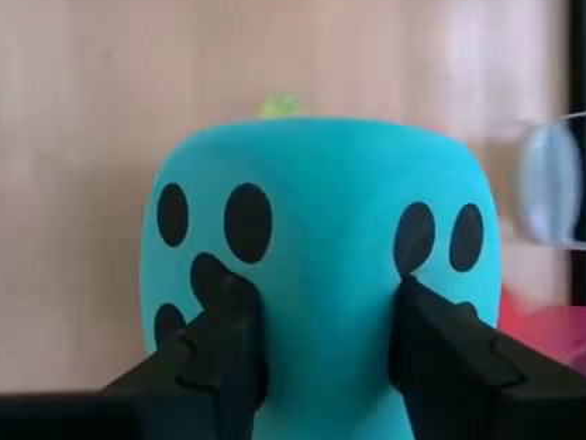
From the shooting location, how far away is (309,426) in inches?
3.61

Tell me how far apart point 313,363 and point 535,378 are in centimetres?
4.1

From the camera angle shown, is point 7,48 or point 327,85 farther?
point 327,85

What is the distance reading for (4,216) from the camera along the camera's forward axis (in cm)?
15.5

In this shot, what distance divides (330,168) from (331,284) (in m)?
0.023

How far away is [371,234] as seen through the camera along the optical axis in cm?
9.1

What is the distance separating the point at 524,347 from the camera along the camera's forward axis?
71mm

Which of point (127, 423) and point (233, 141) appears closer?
point (127, 423)

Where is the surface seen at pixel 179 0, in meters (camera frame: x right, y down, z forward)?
(-0.048, -0.093, 0.192)

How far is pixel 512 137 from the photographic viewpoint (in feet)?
1.214

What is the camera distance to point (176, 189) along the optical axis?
0.116 metres

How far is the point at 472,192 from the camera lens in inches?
4.61

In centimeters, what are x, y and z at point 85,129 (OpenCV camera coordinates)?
(-7.8, -3.4, 17.0)

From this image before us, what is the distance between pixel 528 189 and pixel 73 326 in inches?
13.69

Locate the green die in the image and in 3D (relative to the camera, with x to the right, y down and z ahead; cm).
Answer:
(316, 278), at (0.4, 1.1, 8.9)

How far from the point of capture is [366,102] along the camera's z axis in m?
0.265

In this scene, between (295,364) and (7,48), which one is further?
(7,48)

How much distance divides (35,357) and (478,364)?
15.5cm
